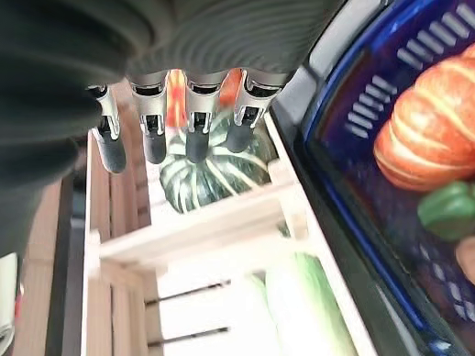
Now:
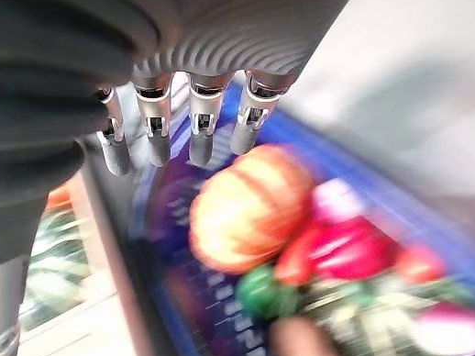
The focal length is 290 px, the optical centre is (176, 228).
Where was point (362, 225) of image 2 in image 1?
out of view
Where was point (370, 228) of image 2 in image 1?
out of view
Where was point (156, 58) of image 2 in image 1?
on the gripper
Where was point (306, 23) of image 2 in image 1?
on the gripper
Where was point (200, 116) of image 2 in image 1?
moved
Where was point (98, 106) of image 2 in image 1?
on the gripper
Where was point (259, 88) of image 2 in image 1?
on the gripper
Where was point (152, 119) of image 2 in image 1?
on the gripper
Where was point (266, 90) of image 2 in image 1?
on the gripper
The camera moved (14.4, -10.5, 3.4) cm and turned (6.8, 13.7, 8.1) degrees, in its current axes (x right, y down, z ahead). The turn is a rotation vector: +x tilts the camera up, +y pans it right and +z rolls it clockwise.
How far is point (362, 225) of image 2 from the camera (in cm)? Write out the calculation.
In image 1: out of view, so can't triangulate
Depth ≈ 41.4 cm
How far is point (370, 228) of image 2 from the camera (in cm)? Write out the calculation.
In image 1: out of view, so can't triangulate
Depth ≈ 40.6 cm
